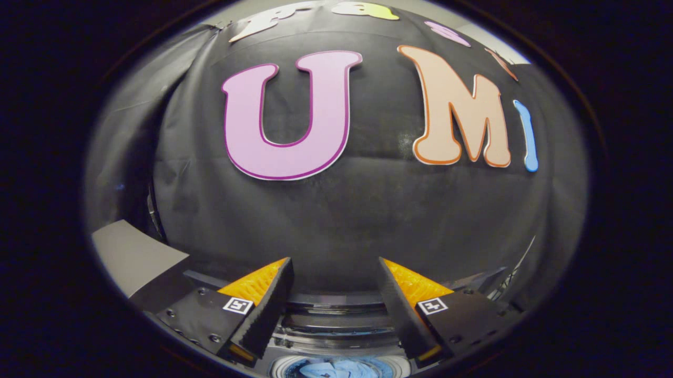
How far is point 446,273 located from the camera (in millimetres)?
351

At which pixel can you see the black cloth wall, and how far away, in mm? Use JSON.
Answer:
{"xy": [357, 220], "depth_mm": 318}

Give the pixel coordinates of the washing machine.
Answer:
(336, 320)

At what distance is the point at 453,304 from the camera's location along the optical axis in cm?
5.7

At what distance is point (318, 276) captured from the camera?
1.201 feet

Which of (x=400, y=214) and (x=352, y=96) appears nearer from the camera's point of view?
(x=352, y=96)

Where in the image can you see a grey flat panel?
(134, 254)

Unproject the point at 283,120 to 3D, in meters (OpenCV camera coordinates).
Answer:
(-0.104, -0.157, 0.270)

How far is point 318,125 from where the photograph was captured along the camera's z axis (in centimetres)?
26.2

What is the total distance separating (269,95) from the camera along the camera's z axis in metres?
0.26

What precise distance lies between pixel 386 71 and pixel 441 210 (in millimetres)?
326

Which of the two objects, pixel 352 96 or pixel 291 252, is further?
pixel 291 252

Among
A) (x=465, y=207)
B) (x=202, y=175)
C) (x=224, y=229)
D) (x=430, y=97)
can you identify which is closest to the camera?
(x=430, y=97)

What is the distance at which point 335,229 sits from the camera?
327 millimetres

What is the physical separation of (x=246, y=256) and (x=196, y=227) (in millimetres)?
202

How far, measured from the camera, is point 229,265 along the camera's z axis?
0.40 metres

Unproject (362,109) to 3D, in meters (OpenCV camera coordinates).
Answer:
(0.035, -0.164, 0.251)

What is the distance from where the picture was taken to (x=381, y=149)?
0.888 ft

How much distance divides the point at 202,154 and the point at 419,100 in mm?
498

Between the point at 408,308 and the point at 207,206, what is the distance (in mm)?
486
